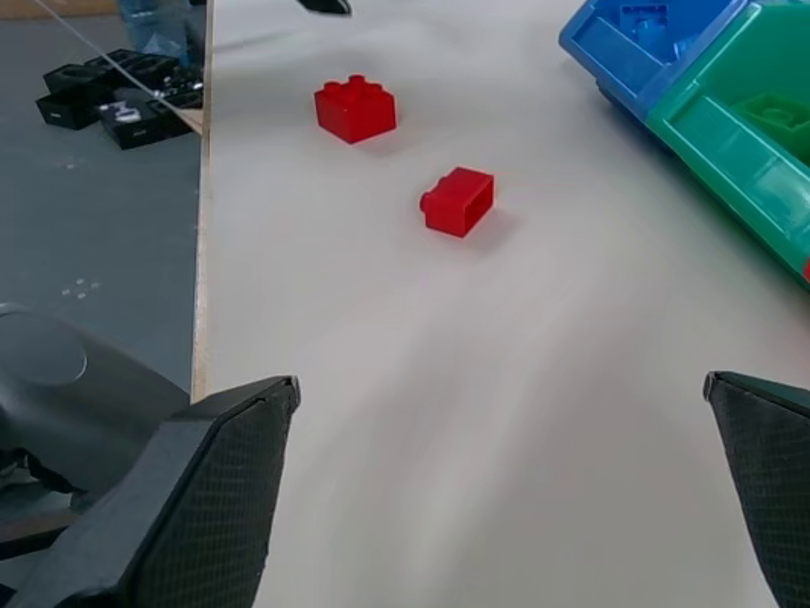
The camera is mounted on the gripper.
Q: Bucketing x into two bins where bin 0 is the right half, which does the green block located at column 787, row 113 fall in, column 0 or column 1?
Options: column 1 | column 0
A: column 0
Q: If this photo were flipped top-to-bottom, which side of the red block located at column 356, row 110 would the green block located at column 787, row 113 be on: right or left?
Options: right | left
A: right
